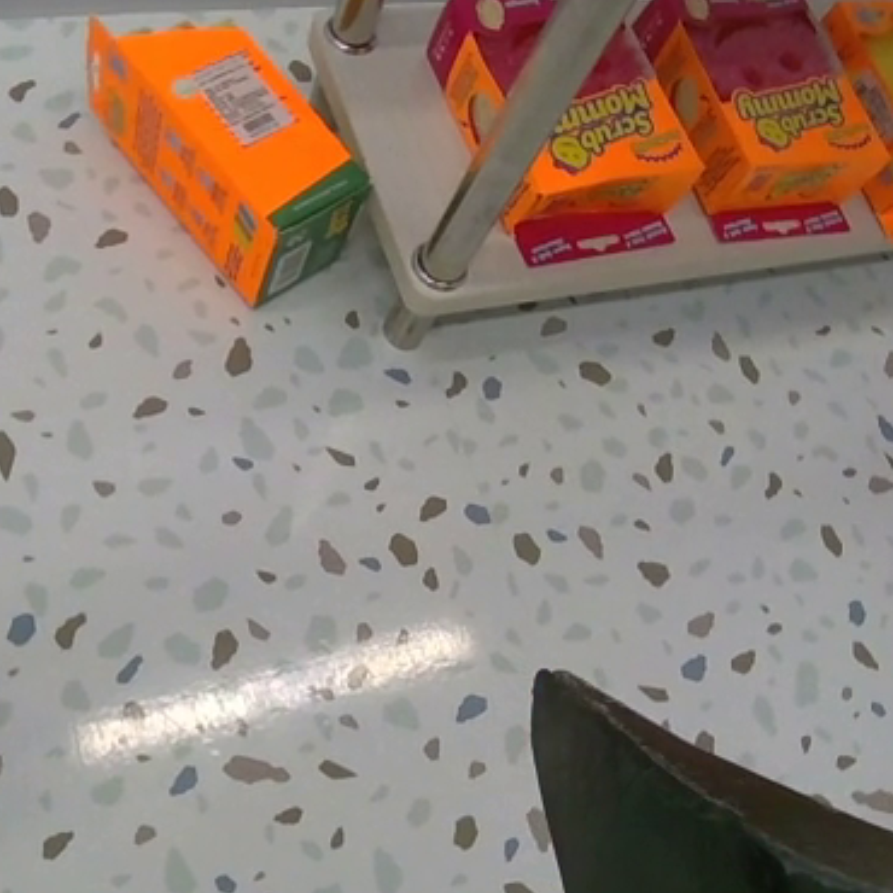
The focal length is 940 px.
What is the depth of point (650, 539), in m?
0.54
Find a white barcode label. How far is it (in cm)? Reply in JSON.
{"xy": [247, 102], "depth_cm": 48.6}
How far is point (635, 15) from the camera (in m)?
0.59
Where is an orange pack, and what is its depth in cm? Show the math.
Pixel: (191, 102)
Edges: (138, 33), (326, 263)
Size in pixels = sqrt((326 - 138)^2 + (263 - 33)^2) = 297 px
True size: about 15.3 cm
Depth = focal length * true size / size in pixels = 940 * 15.3 / 297 = 48.4 cm
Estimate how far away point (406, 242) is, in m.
0.49
